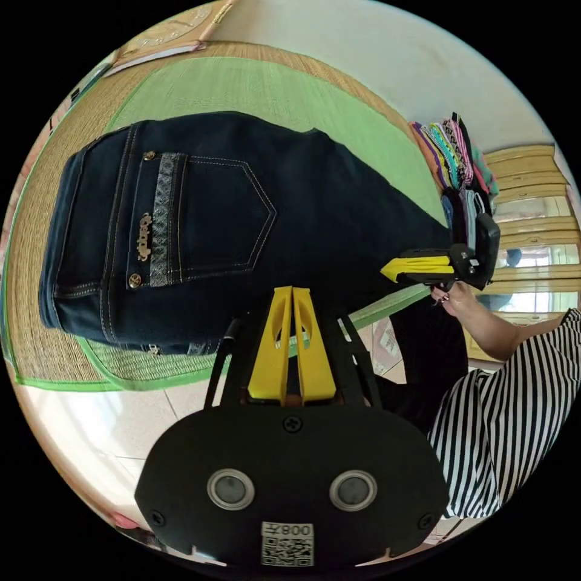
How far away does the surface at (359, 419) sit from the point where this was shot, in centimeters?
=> 4.7 cm
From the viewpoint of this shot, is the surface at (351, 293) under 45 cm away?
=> yes
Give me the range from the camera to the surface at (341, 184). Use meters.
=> 0.270 m
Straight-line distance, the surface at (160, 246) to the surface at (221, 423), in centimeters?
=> 18.1 cm
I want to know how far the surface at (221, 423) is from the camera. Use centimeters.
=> 4.5 cm
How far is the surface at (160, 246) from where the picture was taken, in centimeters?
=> 14.3 cm
